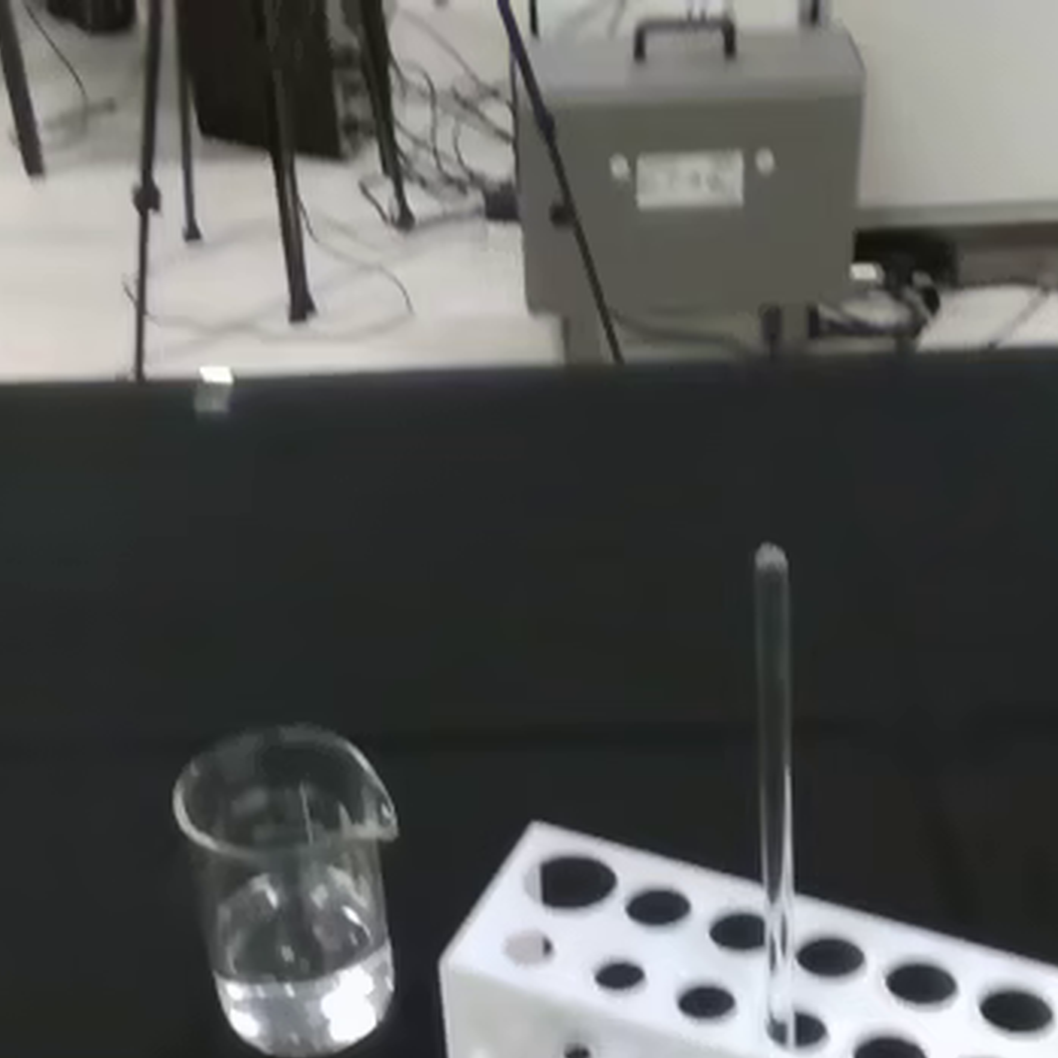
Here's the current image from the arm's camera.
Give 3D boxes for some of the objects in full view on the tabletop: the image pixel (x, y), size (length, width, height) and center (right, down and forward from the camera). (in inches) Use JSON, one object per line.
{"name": "glass beaker", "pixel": [283, 829], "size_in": [2.7, 2.7, 3.9], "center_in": [-3.3, 5.1, 25.5]}

